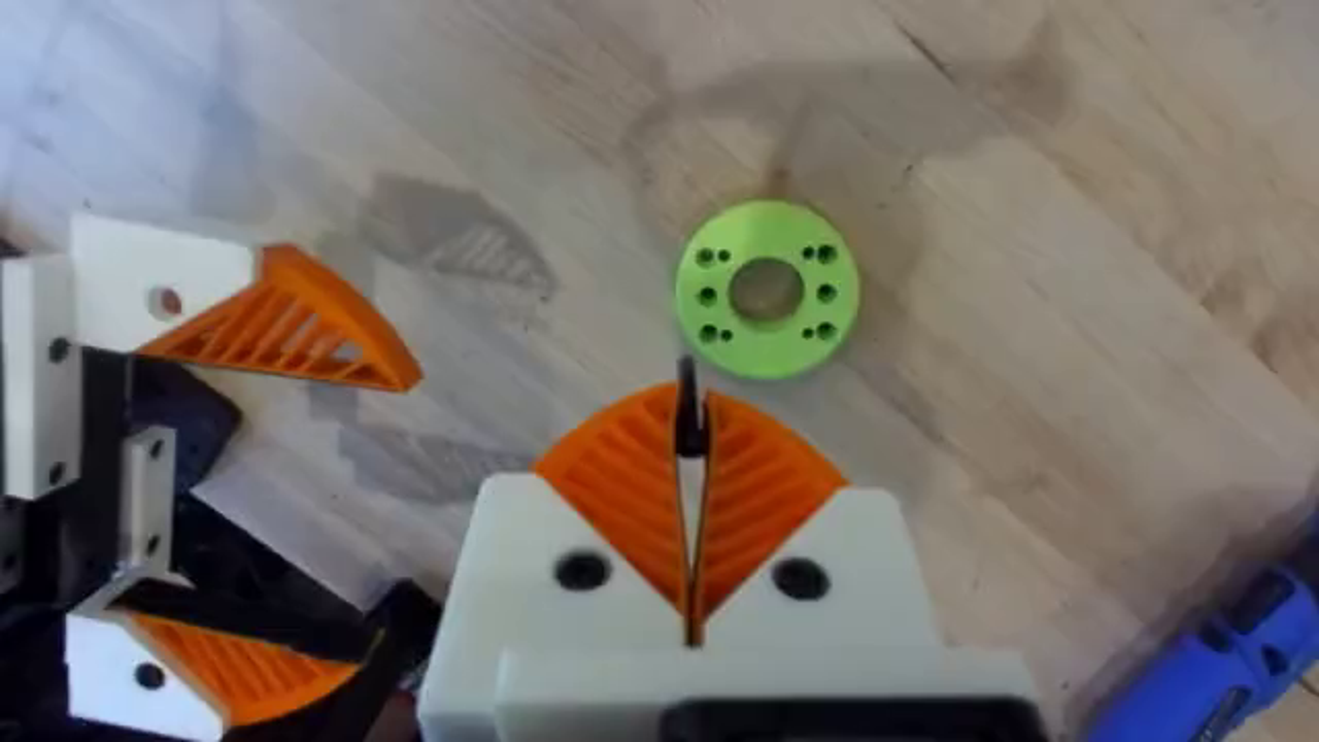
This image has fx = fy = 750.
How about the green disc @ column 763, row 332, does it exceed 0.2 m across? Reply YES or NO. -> NO
